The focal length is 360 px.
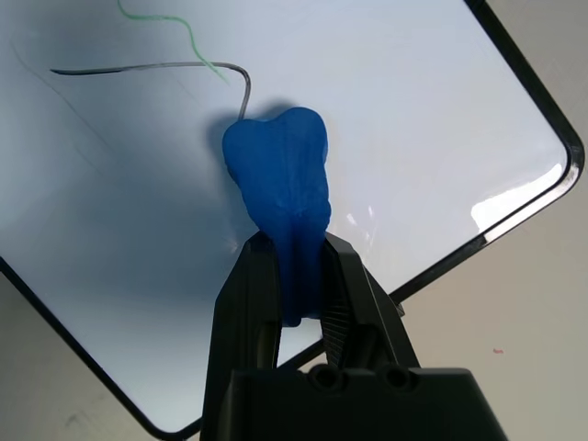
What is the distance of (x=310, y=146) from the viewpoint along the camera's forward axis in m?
0.13

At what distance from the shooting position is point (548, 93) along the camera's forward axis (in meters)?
0.16

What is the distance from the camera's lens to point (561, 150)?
168 millimetres

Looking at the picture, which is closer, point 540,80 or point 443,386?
point 443,386

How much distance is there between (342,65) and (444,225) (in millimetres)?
88

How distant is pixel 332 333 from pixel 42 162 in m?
0.14

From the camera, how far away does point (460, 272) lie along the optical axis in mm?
179

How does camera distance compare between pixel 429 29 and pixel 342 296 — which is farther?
pixel 429 29

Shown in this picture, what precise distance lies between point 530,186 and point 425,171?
0.05m

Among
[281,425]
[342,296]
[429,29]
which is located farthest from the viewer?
[429,29]

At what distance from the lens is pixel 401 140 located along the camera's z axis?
163mm

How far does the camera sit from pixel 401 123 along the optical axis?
0.532 ft

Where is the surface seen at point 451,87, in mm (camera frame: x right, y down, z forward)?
(73, -59, 160)

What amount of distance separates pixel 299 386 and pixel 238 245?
11.1 cm

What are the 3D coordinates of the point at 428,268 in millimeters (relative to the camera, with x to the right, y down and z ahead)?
(69, 24, 178)

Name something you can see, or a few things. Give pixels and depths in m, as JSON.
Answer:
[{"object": "eraser", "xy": [277, 188], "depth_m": 0.123}]

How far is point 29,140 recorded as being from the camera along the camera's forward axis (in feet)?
0.51

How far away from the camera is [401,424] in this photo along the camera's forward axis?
0.193 ft
